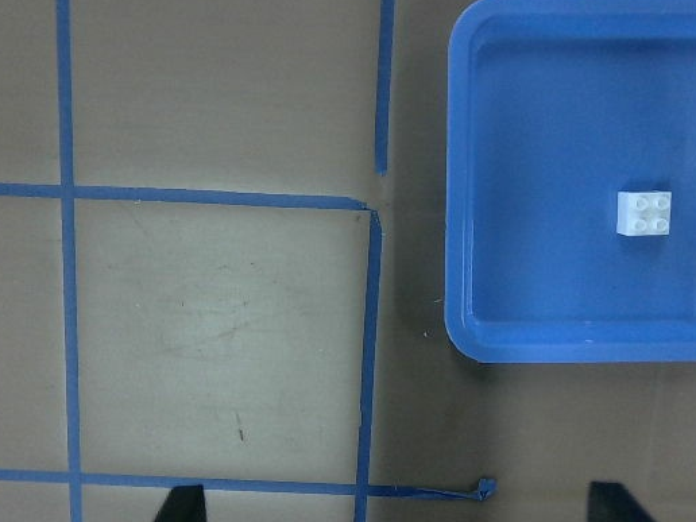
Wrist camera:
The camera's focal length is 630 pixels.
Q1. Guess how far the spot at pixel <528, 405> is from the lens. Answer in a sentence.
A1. The camera is separated from the spot at pixel <528, 405> by 51.2 centimetres.

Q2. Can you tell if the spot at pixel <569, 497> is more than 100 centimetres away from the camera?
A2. No.

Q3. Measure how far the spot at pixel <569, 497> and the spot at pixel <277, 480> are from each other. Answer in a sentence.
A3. The spot at pixel <277, 480> lies at a distance from the spot at pixel <569, 497> of about 24.7 centimetres.

